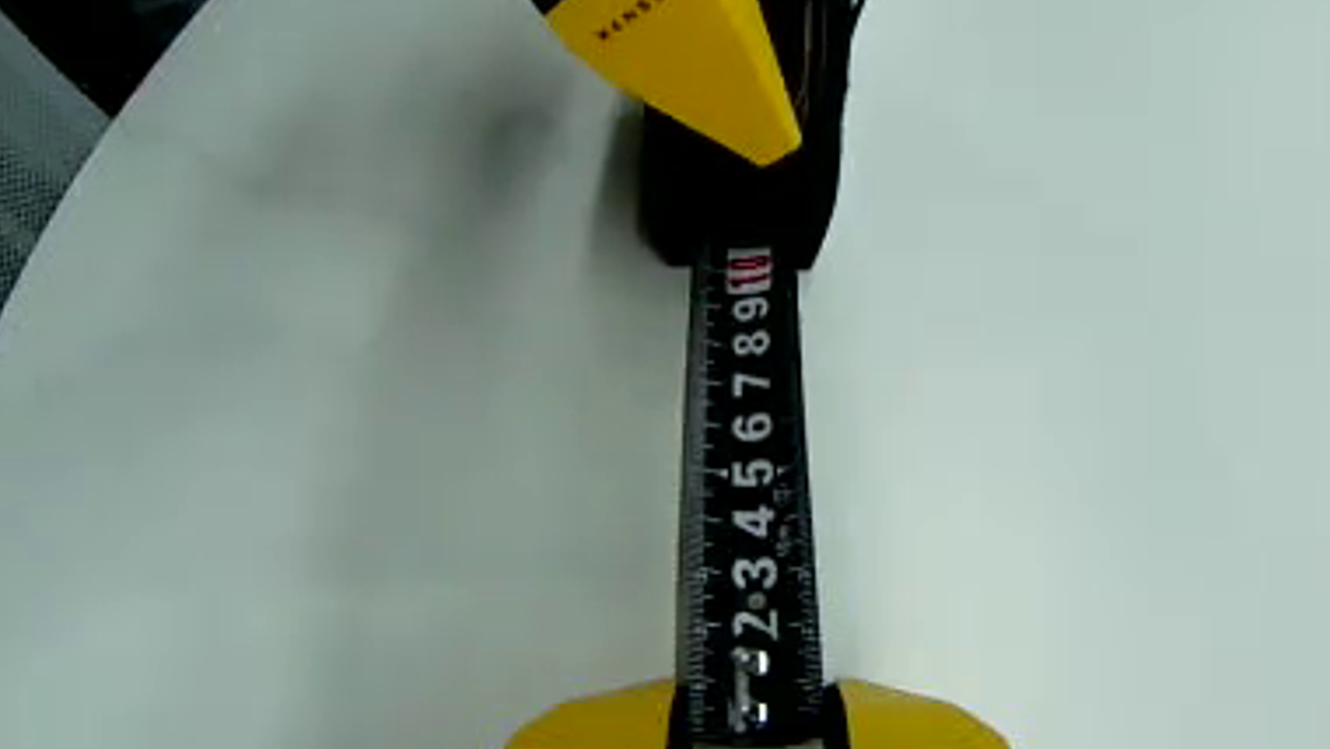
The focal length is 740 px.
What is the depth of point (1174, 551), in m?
0.139
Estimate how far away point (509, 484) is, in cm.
14.9
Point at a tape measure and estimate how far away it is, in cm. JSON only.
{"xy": [750, 670], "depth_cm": 11.2}
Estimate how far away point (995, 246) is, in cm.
18.3
